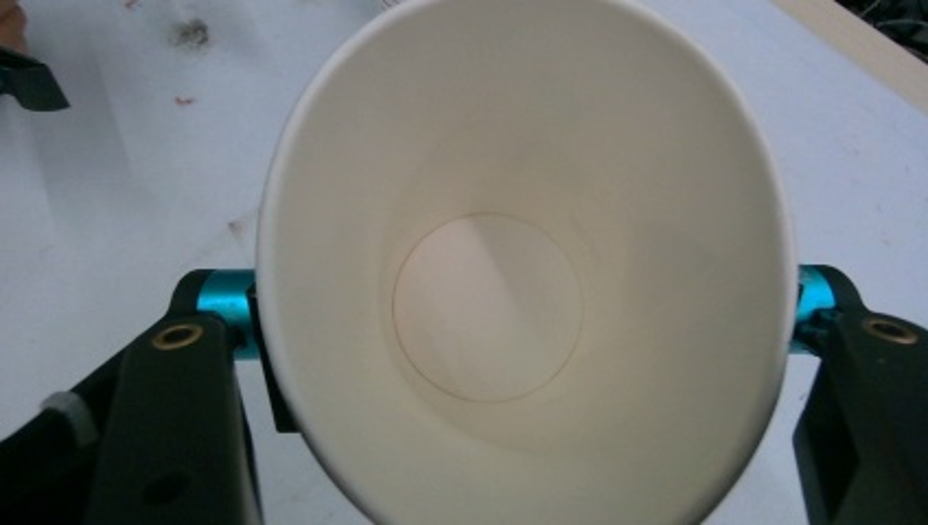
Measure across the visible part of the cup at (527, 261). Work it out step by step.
Actual size: about 8.0 cm
Edges: (259, 261), (793, 261)
Apparent size = 793 - 259 = 534 px
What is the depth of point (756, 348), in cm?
7.2
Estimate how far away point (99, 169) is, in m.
0.244
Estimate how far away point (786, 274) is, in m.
0.072
